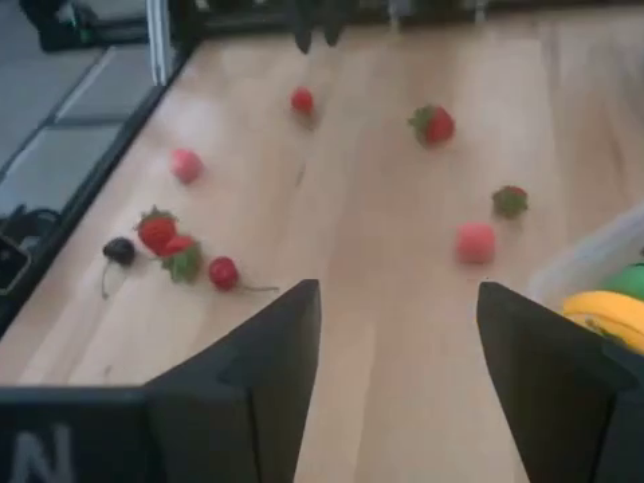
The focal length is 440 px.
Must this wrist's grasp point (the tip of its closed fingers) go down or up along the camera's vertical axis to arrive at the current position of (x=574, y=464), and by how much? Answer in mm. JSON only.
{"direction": "down", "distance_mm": 17}

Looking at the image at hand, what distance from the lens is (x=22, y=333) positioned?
398 mm

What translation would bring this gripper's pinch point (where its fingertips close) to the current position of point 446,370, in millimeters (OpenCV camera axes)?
(64, 69, 177)

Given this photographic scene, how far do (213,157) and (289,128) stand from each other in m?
0.09

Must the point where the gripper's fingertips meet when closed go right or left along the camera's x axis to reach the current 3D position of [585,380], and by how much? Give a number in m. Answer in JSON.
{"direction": "right", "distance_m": 0.020}

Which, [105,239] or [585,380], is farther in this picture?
[105,239]

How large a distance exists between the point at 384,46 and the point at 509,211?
320 mm

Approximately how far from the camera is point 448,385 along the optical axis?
0.28 m

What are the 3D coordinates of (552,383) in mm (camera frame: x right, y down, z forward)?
(39, 24, 71)

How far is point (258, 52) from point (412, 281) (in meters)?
0.44

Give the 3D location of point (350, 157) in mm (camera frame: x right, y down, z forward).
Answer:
(30, -85, 439)

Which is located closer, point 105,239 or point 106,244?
point 106,244

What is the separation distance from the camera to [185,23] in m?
0.66

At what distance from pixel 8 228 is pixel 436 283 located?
1.293 feet

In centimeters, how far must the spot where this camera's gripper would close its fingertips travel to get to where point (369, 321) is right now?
21.9

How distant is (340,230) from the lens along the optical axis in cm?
38.4

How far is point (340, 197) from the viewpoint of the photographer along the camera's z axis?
408 millimetres

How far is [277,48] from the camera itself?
615mm

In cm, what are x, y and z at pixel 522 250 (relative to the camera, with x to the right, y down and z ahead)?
(15.7, 0.7, 32.6)

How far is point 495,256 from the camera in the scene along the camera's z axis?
328 mm

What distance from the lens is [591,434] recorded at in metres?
0.06

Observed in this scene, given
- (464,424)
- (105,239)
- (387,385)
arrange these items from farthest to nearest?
1. (105,239)
2. (387,385)
3. (464,424)

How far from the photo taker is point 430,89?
0.48 m

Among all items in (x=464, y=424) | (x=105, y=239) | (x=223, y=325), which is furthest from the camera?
(x=105, y=239)

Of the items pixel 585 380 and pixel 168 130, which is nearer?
pixel 585 380

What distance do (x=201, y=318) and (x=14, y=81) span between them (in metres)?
3.20

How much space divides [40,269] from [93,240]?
5.2cm
